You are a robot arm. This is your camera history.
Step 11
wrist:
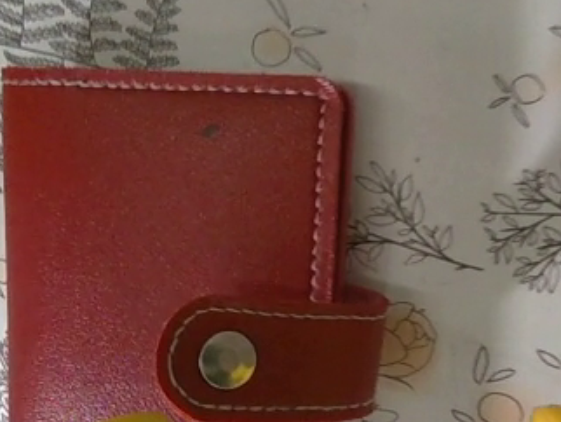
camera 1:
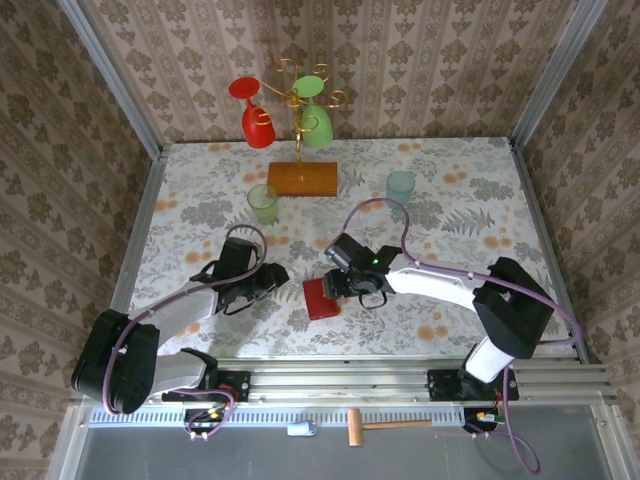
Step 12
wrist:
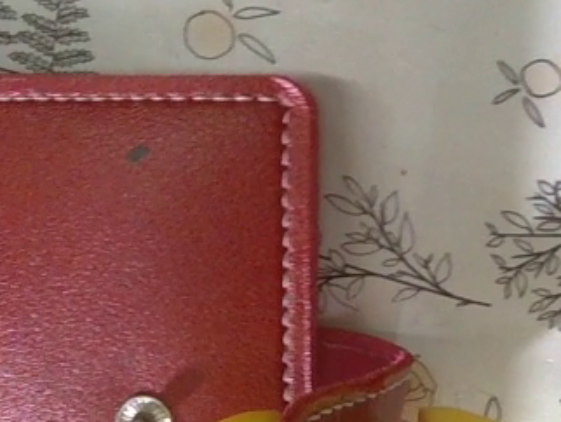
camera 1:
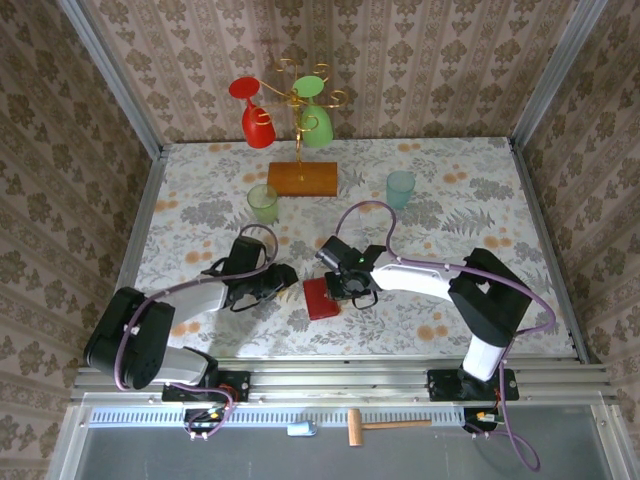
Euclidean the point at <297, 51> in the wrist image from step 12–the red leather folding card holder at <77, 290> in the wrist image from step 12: 0.05 m
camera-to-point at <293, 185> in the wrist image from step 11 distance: 0.13 m
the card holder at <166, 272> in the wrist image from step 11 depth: 0.14 m
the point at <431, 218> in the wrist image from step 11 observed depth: 0.13 m
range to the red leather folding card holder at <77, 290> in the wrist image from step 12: 0.11 m
